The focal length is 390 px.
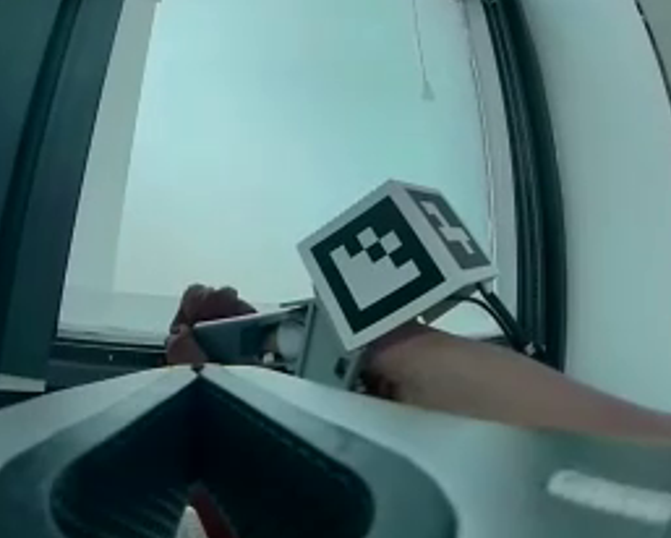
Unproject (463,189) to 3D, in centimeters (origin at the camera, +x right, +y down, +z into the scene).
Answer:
(23.6, -13.7, 74.4)

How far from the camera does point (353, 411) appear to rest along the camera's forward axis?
0.314 feet

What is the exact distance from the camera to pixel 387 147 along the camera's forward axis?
581mm

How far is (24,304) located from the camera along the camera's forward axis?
189mm

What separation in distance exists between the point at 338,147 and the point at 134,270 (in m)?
0.305

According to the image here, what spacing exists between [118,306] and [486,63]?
882 millimetres

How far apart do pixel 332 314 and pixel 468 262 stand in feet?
0.237

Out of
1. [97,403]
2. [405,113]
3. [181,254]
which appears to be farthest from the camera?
[405,113]

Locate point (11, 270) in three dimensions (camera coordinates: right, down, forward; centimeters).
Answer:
(-18.5, 1.0, 18.1)

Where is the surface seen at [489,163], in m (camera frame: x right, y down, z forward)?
(0.324, -0.203, 0.827)

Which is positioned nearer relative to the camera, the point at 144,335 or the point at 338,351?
the point at 338,351

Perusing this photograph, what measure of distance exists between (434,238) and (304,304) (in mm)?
78

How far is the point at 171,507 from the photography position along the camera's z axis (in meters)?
0.098

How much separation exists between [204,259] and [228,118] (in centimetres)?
15.4

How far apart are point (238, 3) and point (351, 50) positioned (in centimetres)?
19.5

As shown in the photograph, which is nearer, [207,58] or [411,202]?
[411,202]

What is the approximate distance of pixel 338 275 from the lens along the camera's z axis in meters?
0.211

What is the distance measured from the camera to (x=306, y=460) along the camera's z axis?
81 millimetres

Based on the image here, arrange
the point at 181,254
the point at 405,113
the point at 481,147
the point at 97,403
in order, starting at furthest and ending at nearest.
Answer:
1. the point at 481,147
2. the point at 405,113
3. the point at 181,254
4. the point at 97,403

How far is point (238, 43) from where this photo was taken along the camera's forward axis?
1.309 feet

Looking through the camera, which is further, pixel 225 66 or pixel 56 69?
pixel 225 66

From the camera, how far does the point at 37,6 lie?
0.158m

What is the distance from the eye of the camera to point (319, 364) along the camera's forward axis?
21.9 cm
